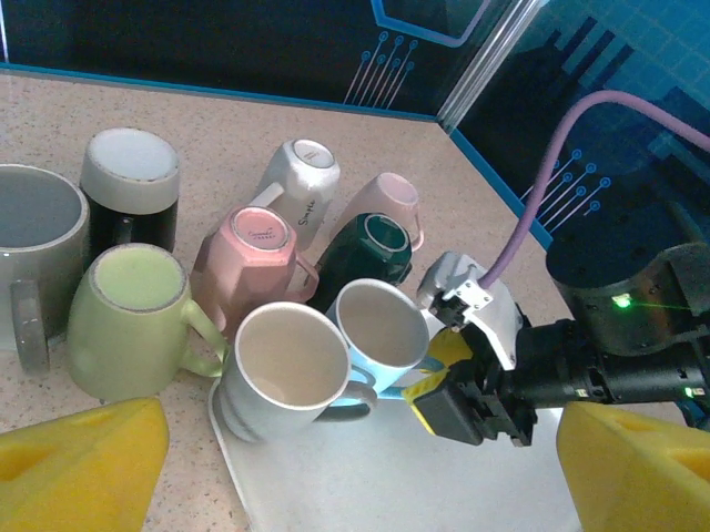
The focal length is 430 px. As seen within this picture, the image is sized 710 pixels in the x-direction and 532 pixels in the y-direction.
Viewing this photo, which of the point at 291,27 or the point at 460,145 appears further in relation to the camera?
the point at 460,145

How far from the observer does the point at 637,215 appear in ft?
0.732

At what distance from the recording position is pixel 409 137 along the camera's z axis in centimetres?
81.6

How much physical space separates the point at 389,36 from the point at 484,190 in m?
0.322

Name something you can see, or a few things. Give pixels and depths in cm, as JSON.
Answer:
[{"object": "light-blue mug", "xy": [383, 324], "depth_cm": 37.2}, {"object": "white mug", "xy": [291, 367], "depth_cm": 32.3}, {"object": "tray", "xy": [366, 482], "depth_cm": 36.0}]

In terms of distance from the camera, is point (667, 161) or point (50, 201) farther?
point (667, 161)

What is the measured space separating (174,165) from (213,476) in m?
0.245

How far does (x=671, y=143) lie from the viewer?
0.665 metres

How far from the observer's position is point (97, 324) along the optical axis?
0.860 ft

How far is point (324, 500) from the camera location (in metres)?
0.337

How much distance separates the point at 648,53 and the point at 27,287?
2.805 feet

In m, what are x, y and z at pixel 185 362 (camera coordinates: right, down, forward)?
(-0.132, 0.076, 0.335)

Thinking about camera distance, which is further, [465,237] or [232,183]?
[465,237]

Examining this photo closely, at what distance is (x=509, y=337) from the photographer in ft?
0.959

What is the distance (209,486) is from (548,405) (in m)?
0.246

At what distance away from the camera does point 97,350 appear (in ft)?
0.903

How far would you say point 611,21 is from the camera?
70.7 cm

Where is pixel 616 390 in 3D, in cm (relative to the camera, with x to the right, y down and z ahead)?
(15.8, 7.6, 25.8)
